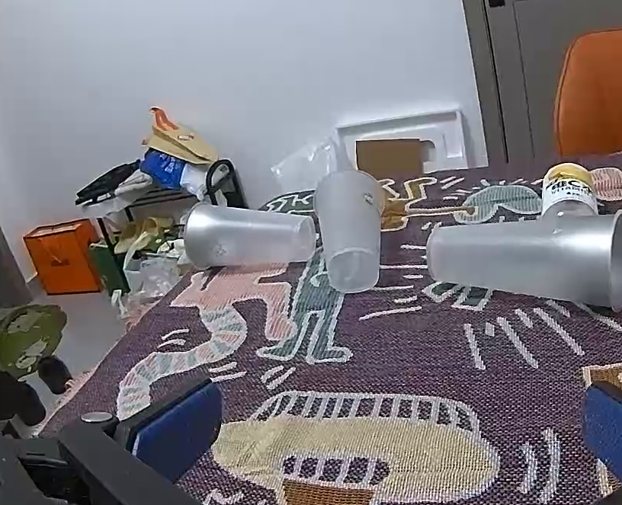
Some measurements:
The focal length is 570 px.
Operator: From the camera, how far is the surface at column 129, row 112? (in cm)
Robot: The camera is 231.3cm from the surface at column 129, row 112.
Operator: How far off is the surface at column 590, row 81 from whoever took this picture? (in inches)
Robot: It's about 35.0in away.
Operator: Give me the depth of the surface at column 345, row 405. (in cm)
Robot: About 43.7cm.
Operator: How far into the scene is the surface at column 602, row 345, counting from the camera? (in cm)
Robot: It's roughly 40.4cm from the lens.
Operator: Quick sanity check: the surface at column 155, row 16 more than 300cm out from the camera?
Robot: No
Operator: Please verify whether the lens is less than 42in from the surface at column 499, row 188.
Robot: Yes
